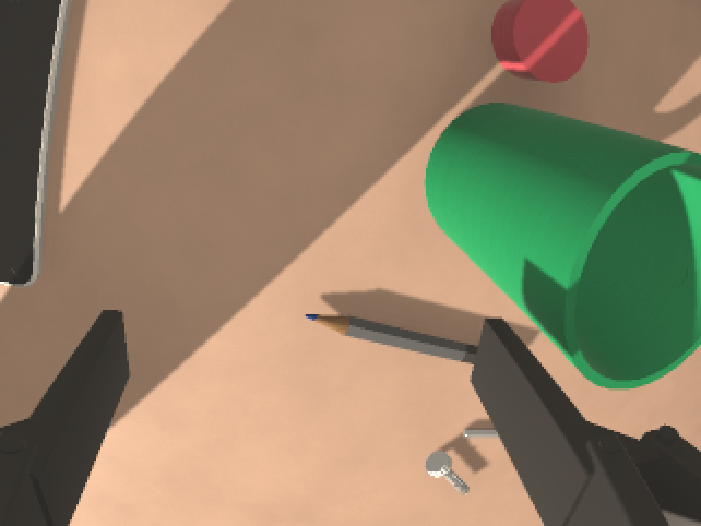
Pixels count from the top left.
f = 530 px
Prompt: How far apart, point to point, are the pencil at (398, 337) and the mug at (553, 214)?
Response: Close to 0.122 m.

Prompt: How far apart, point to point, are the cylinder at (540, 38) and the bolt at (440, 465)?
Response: Close to 0.215 m.

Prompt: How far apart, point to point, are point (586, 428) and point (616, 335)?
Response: Close to 0.077 m.

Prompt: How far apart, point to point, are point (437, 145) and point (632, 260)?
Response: Close to 0.091 m.

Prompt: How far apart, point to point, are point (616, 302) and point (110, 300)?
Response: Close to 0.206 m.

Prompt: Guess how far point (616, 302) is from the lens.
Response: Close to 0.171 m.

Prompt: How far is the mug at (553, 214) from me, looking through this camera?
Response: That's 0.129 m.

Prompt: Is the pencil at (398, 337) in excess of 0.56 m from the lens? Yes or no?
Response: no

